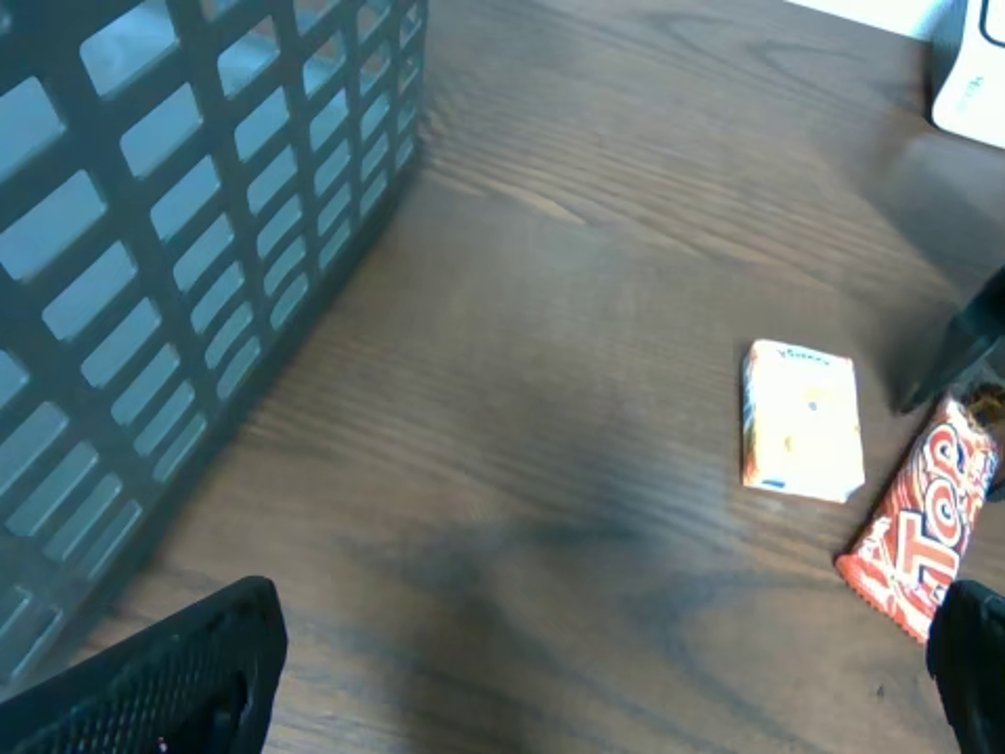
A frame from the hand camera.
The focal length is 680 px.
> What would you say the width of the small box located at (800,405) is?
It measures about 54mm.
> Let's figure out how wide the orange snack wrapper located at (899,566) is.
Close to 43mm.
